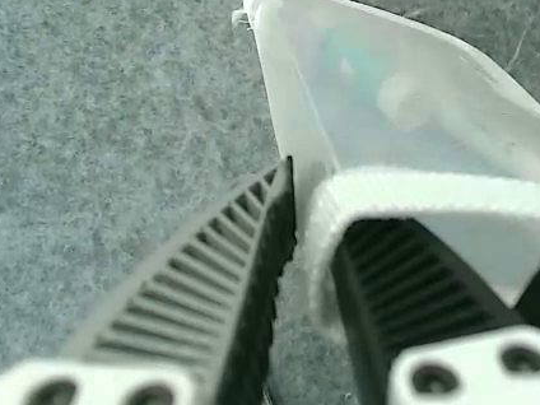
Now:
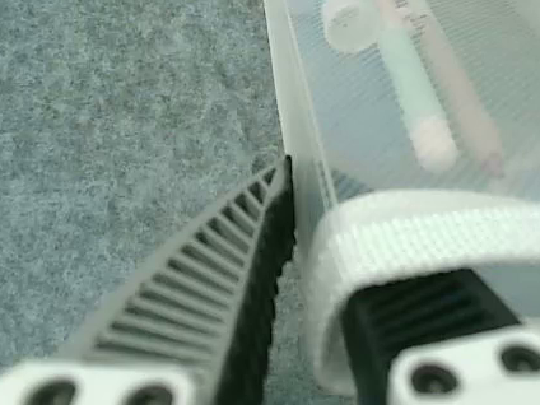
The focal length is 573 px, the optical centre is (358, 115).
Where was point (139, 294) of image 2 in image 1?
on the gripper
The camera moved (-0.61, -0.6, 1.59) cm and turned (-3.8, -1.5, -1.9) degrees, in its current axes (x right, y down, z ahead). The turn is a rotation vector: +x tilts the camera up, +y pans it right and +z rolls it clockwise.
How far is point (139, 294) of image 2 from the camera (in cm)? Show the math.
Match in image 1: it moves with the camera, so can't triangulate
Depth by eye ≈ 8.8 cm
